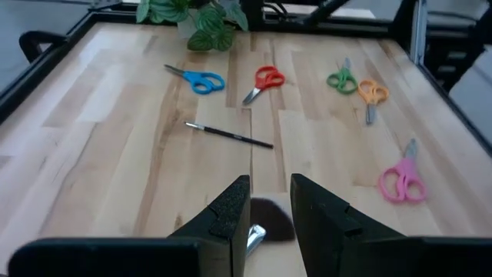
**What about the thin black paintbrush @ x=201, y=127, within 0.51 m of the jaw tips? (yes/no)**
Yes.

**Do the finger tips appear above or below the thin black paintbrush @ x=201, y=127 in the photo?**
The finger tips appear below the thin black paintbrush @ x=201, y=127 in the photo.

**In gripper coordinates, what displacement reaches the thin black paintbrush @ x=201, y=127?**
It's 0.082 m left, 0.053 m down and 0.260 m forward in the gripper's frame.

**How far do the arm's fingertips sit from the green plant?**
0.437 m from the fingertips.

